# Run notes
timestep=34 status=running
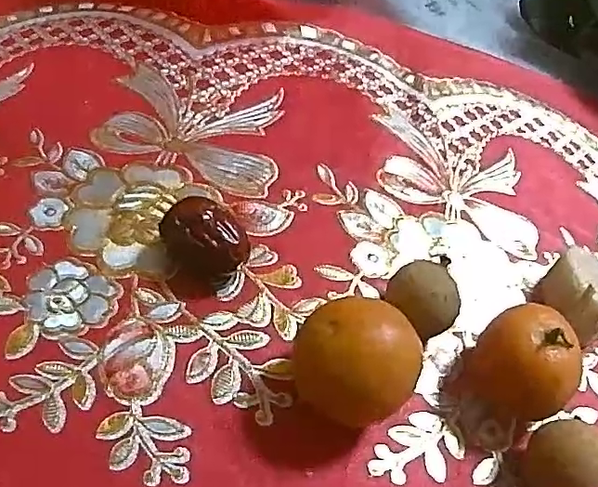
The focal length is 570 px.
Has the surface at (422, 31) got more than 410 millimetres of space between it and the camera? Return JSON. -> {"estimate": false}
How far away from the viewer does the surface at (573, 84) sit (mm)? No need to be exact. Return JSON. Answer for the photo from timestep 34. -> {"estimate_mm": 333}
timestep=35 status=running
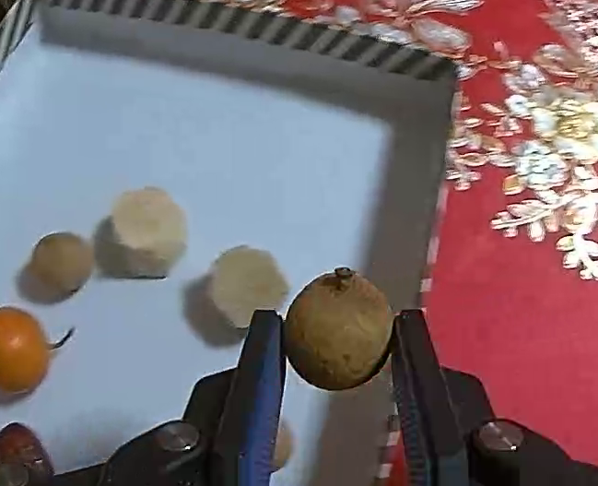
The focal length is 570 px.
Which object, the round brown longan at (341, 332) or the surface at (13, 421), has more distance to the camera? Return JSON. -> {"estimate": "surface at (13, 421)"}
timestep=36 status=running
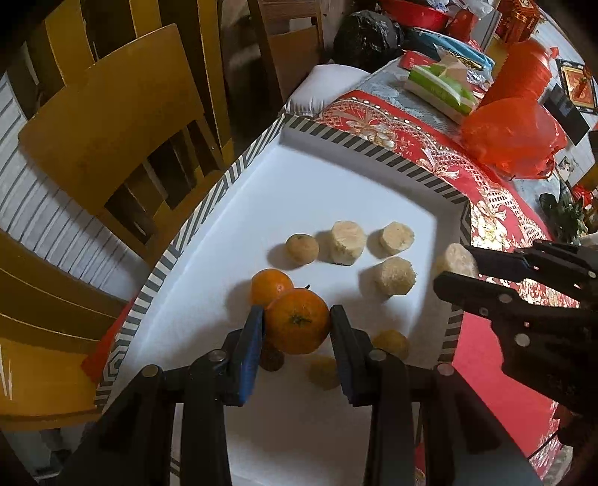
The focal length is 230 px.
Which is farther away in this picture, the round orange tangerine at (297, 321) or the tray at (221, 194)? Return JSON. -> {"estimate": "tray"}
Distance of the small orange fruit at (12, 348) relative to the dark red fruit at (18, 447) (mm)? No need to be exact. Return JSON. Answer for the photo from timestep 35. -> {"estimate_mm": 39}
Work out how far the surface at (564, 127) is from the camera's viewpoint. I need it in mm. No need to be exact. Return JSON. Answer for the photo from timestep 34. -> {"estimate_mm": 287}
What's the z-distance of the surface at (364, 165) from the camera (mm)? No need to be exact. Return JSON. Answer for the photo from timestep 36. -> {"estimate_mm": 230}
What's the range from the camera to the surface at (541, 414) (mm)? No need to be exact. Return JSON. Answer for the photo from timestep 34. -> {"estimate_mm": 153}
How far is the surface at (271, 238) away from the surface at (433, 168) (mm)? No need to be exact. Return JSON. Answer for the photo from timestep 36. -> {"estimate_mm": 240}
